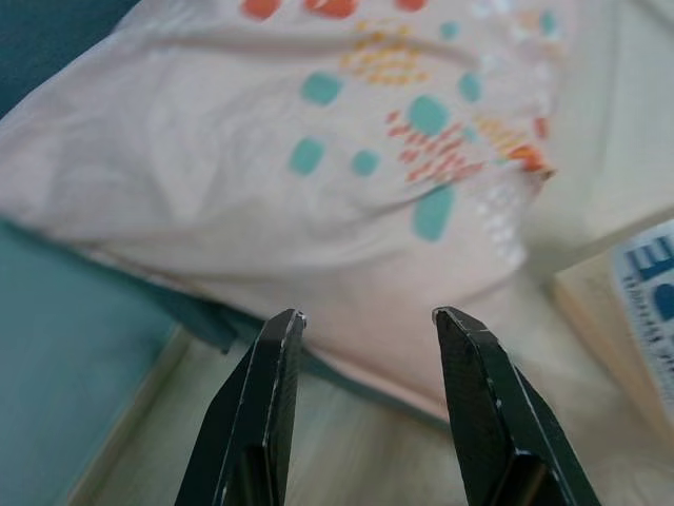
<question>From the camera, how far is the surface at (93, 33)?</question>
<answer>31.3 centimeters</answer>
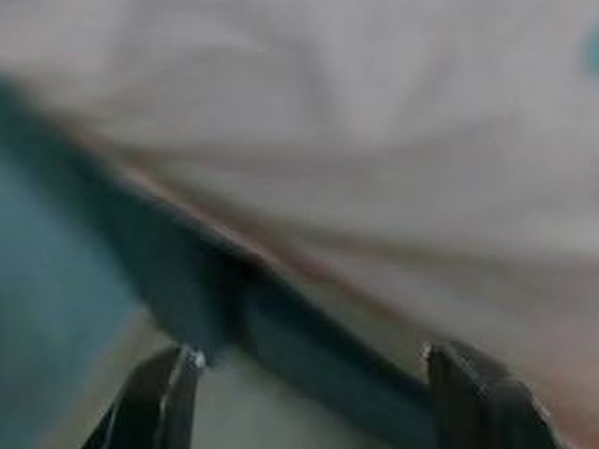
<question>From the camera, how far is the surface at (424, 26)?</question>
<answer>25.4 centimeters</answer>
